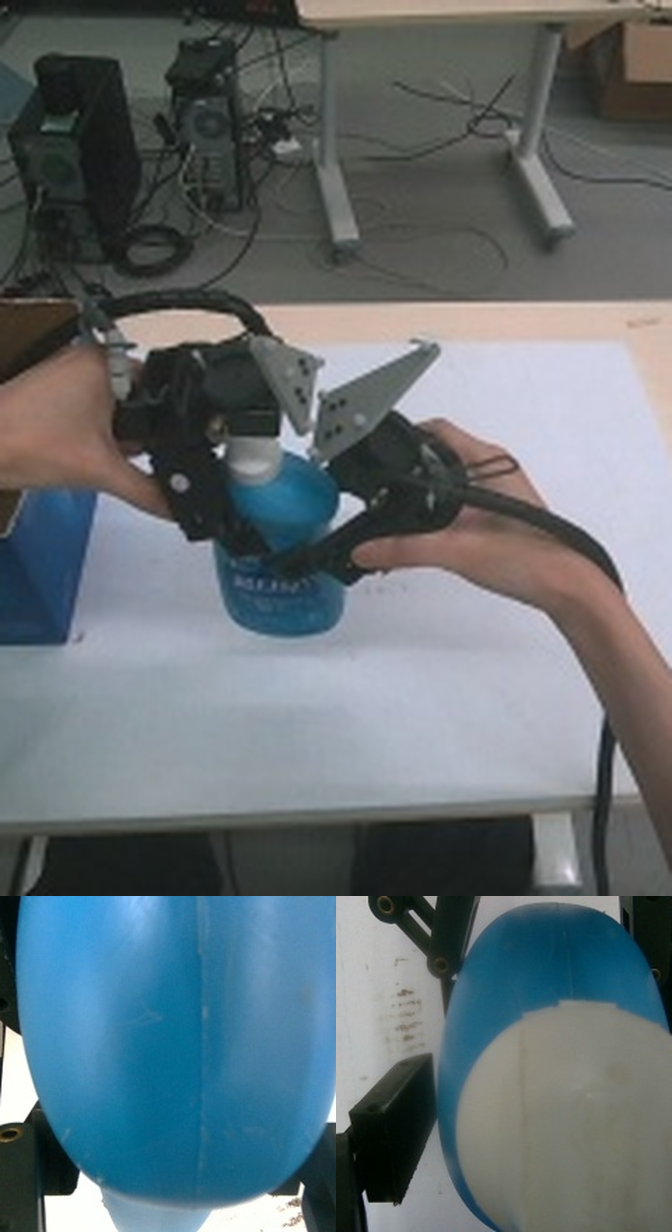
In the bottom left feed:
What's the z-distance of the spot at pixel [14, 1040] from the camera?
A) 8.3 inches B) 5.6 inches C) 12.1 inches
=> C) 12.1 inches
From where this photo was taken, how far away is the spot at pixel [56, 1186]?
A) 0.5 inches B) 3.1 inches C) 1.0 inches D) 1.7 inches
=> B) 3.1 inches
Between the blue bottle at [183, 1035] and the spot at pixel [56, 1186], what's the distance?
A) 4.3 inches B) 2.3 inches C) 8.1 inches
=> B) 2.3 inches
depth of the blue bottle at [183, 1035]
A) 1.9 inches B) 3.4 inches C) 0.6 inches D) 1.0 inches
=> A) 1.9 inches
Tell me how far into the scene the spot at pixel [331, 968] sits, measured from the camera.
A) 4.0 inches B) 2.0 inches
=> B) 2.0 inches
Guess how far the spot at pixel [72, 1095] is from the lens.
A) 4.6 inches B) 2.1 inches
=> B) 2.1 inches
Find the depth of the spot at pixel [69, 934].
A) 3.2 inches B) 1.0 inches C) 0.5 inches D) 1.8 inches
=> D) 1.8 inches
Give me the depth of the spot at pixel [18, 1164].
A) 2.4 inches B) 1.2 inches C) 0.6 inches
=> A) 2.4 inches
